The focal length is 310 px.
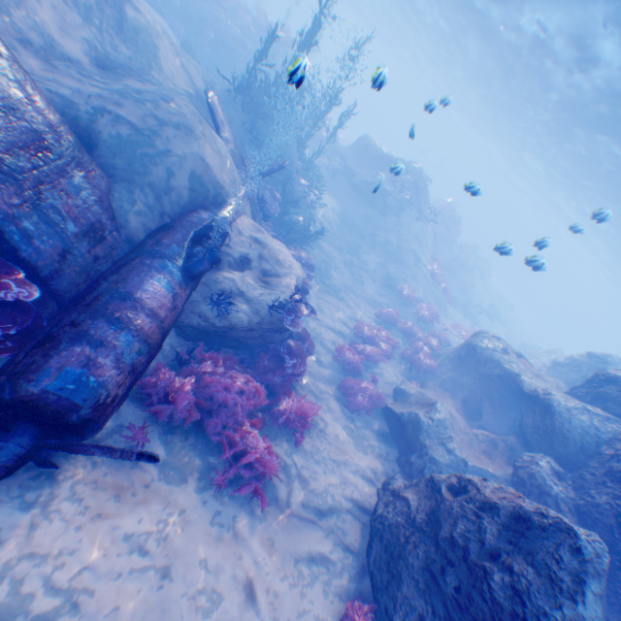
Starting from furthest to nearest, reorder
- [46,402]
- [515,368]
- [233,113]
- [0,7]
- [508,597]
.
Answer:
[233,113], [515,368], [0,7], [508,597], [46,402]

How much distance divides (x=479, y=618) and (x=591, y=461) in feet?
16.8

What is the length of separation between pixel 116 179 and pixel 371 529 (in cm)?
875

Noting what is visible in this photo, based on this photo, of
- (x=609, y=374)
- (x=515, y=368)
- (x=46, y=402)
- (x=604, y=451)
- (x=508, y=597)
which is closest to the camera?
(x=46, y=402)

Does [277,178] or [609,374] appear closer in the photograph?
[609,374]

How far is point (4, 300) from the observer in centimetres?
413

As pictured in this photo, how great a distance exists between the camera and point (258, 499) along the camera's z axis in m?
5.92

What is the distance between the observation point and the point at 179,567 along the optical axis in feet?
15.2

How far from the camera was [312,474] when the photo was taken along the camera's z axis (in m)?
7.20

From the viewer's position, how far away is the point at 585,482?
6.88m

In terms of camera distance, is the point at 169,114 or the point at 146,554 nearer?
the point at 146,554

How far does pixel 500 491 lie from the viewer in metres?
5.36

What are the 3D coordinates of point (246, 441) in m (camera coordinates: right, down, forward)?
(-1.30, 2.69, 6.34)

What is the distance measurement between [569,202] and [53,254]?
46014mm

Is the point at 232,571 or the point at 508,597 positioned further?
the point at 232,571

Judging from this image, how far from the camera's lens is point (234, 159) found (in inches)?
393

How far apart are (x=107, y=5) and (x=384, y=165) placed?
63.0 ft

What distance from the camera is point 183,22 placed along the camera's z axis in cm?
1898

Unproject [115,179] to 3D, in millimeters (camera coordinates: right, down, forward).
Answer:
(-3980, -2689, 6352)

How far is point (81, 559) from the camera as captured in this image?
13.2 feet

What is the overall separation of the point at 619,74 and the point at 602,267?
151 ft

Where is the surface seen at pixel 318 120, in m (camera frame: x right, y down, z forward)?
(0.42, -9.75, 15.95)

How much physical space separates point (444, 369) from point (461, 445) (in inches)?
203
